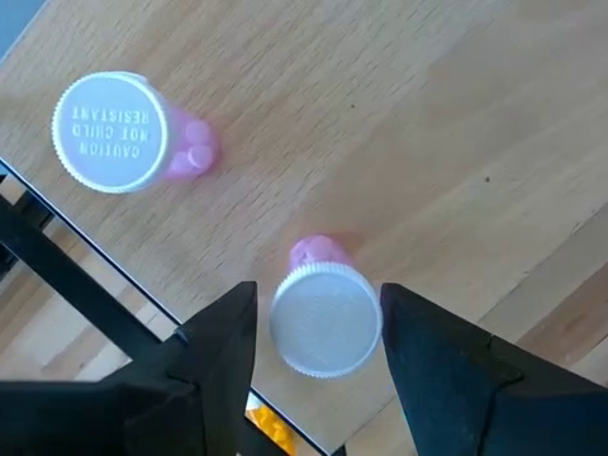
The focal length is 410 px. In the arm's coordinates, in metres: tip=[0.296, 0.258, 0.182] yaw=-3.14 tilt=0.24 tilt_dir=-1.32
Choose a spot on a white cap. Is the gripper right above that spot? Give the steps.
White cap: pixel (327, 310)
Where the gripper would land: (326, 303)
Gap right in the image ≈ -0.001 m
Gap up in the image ≈ 0.003 m
Image right, in the arm's axes = (cos(yaw), sin(yaw)) = (cos(-3.14), sin(-3.14)) = (-1.000, -0.002)
Image up, in the arm's axes = (-sin(yaw), cos(yaw)) = (0.002, -1.000)
Move = gap right × image right + gap up × image up = -0.001 × (-1.000, -0.002) + 0.003 × (0.002, -1.000) = (0.001, -0.003) m
New position = tip + move = (0.296, 0.258) + (0.001, -0.003) = (0.297, 0.255) m
Length of the move = √(0.001² + (-0.003)²) = 0.003 m
Lined up (within 0.02 m)? 0.003 < 0.02, so yes
